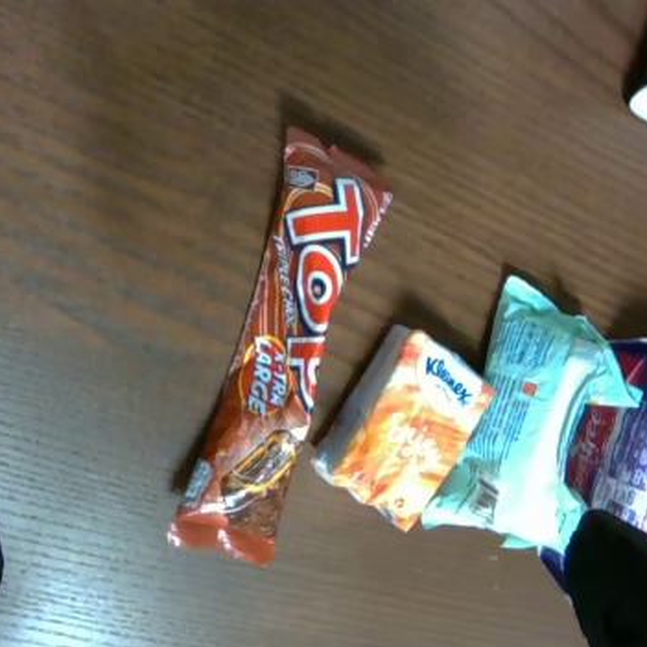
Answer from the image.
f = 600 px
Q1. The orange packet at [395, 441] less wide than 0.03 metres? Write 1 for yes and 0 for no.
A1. 0

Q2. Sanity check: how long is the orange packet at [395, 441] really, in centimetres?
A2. 7.2 centimetres

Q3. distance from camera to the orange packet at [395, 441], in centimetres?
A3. 24.5 centimetres

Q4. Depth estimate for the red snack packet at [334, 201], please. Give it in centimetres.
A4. 22.7 centimetres

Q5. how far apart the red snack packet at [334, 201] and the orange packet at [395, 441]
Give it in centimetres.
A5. 9.9 centimetres

